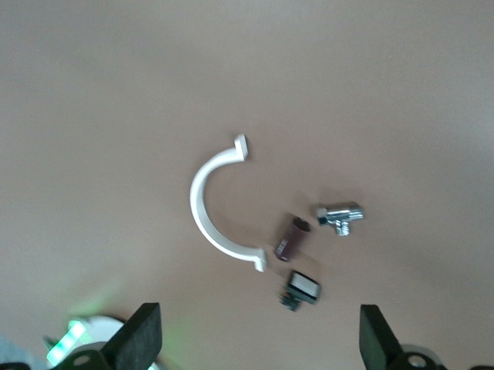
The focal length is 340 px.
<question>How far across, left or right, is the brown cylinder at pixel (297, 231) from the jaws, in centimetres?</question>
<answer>right by 3.2 centimeters</answer>
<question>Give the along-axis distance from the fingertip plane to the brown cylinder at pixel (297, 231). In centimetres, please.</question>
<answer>around 29.6 centimeters</answer>
